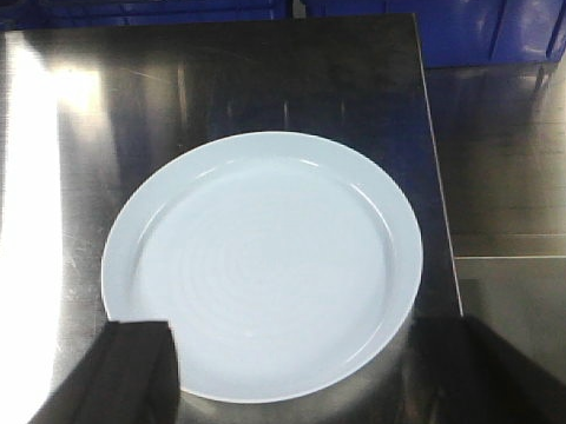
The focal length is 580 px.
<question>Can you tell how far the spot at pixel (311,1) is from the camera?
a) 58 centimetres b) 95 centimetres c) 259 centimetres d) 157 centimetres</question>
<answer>b) 95 centimetres</answer>
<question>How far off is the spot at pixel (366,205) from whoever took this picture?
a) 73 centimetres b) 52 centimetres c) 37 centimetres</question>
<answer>c) 37 centimetres</answer>
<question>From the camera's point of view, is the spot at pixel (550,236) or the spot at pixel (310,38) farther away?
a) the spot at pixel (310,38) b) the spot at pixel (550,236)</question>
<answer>b) the spot at pixel (550,236)</answer>
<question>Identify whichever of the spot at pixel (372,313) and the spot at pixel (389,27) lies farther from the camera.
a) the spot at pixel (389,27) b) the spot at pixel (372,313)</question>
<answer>a) the spot at pixel (389,27)</answer>
